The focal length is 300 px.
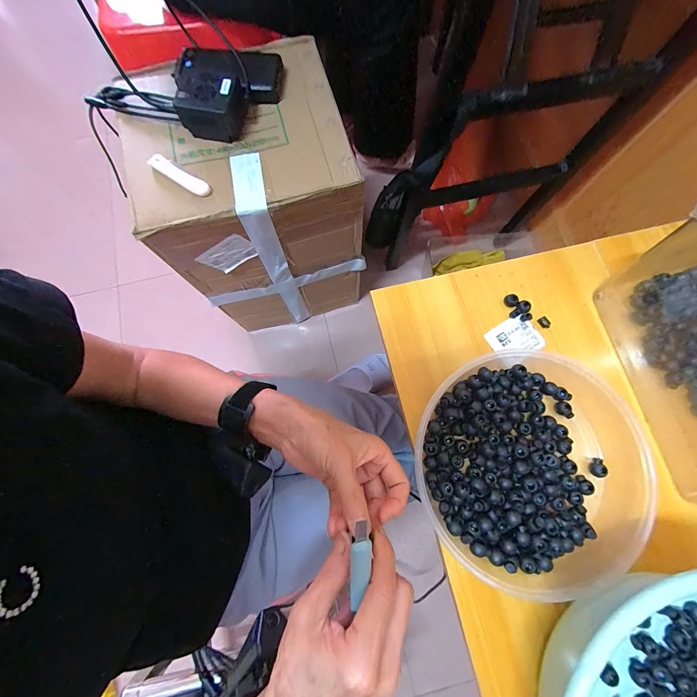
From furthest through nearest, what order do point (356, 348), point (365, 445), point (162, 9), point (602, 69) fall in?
point (356, 348)
point (162, 9)
point (602, 69)
point (365, 445)

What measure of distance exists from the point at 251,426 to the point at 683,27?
0.763 m

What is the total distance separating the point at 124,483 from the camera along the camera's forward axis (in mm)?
295

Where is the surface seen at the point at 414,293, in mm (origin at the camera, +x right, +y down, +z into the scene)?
(80, -66, 367)

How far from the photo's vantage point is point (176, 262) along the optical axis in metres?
0.485

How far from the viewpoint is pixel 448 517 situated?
11.89 inches

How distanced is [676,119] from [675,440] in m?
0.570

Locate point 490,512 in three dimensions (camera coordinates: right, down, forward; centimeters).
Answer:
(14.6, 16.9, 31.0)

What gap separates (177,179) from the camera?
1.369ft

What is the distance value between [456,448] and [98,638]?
370 mm

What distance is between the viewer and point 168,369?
30.4 centimetres

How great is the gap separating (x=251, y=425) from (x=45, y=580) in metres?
0.212

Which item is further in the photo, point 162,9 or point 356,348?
point 356,348

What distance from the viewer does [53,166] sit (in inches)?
37.88

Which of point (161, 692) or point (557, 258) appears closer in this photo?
point (557, 258)

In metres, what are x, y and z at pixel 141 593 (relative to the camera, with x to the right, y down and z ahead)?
(-0.199, 0.235, 0.290)

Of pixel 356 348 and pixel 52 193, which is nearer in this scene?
pixel 356 348

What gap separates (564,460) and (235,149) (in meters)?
0.580

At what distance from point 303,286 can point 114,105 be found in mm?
408

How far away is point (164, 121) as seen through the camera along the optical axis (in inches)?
17.07

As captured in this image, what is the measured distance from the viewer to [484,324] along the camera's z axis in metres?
0.368

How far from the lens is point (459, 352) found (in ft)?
1.179

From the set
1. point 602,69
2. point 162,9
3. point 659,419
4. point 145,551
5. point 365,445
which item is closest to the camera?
point 365,445
